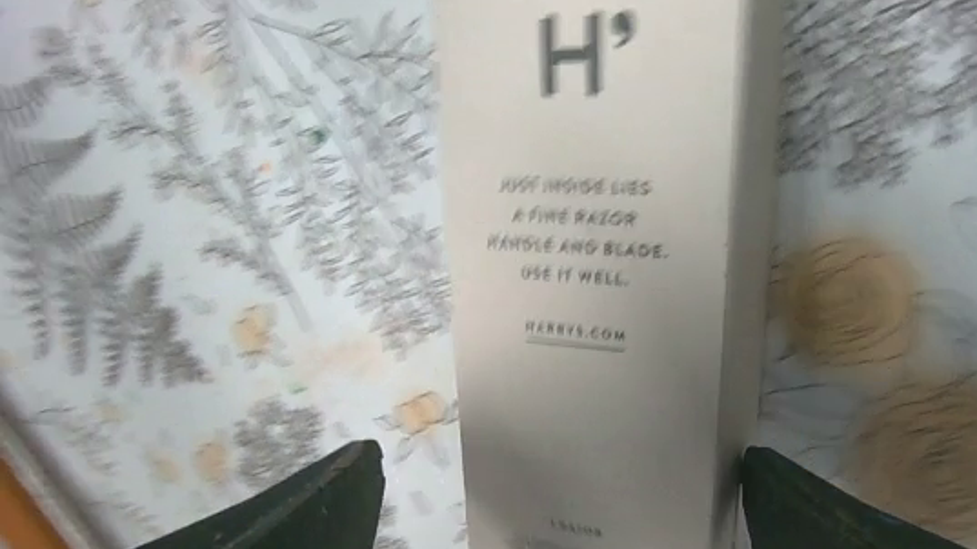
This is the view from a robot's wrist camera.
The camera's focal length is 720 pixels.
fingertips to the box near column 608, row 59, forward component along the tool axis only in mm? A rough figure will do. Answer in a sentence.

Projected onto the approach axis, the distance from the fingertips to the box comes to 28 millimetres.

what sideways move puts the gripper in line with the box in mm? A rough figure will do. Answer in a sentence.

The TCP must translate sideways to align with the box, by 8 millimetres to the right.

